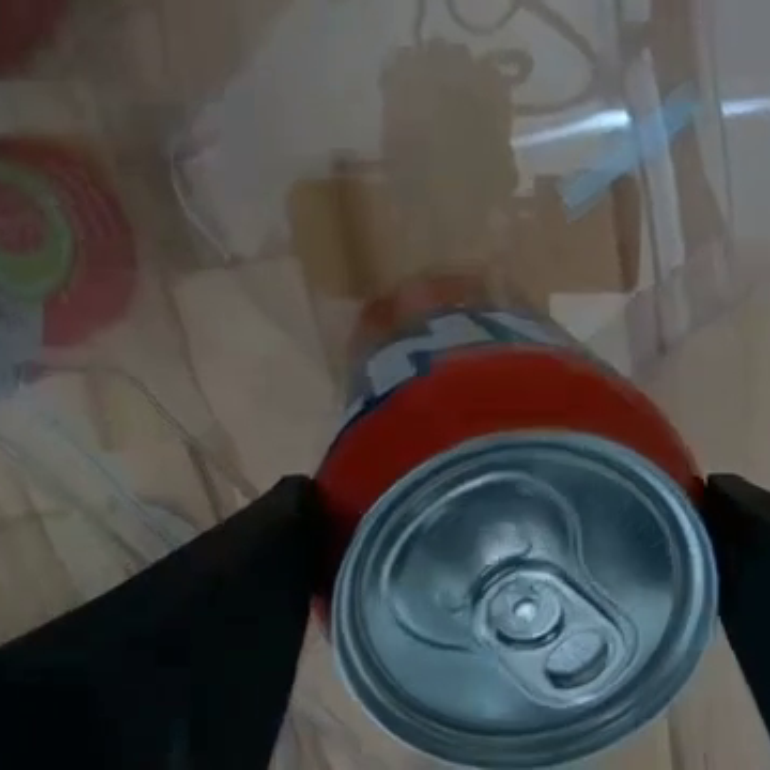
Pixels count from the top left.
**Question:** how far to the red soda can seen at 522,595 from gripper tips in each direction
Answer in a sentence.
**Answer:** I can touch the red soda can seen at 522,595 with my fingertips by moving 2mm to the right, 3mm down and 17mm back.

